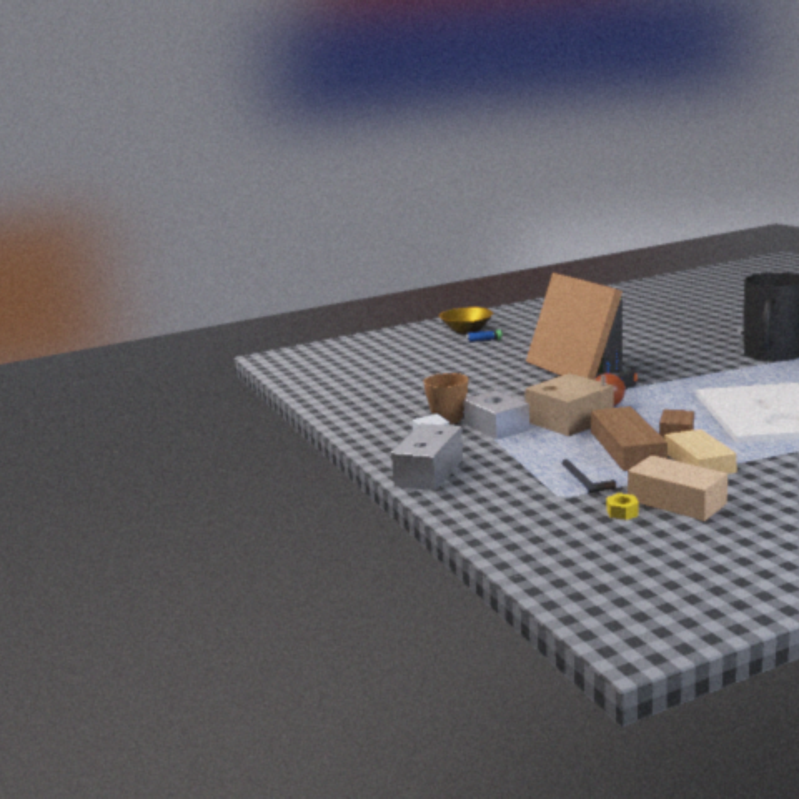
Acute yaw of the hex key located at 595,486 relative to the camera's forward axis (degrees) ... 12°
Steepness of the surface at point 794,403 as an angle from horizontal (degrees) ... 0°
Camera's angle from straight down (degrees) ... 71°
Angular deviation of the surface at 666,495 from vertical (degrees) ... 0°
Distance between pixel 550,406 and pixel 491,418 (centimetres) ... 7 centimeters
